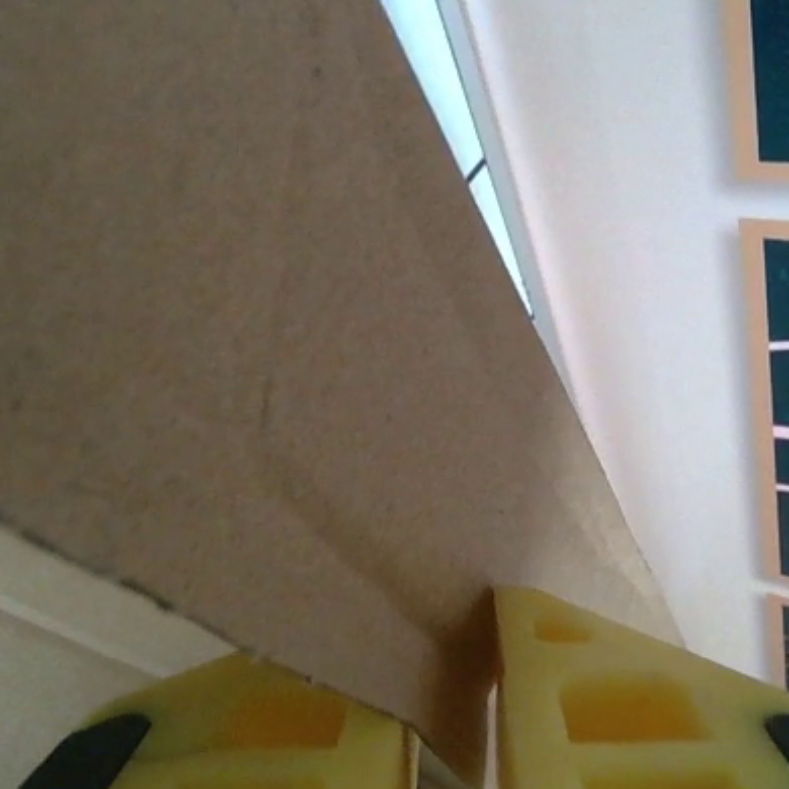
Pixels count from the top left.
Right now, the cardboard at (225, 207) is 2.3in from the gripper tips.
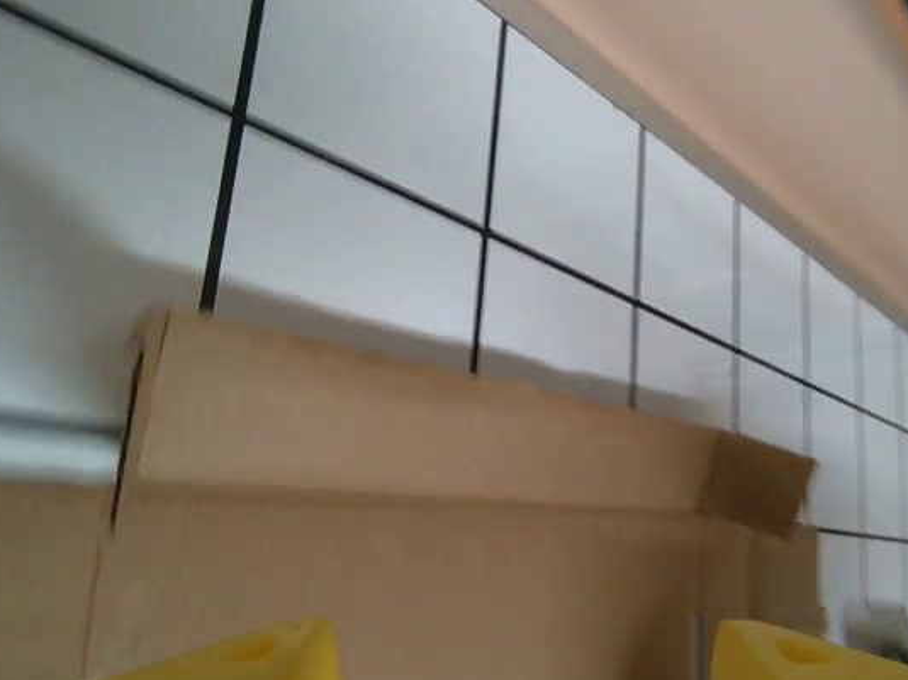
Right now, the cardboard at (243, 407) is 5.2in from the gripper tips.
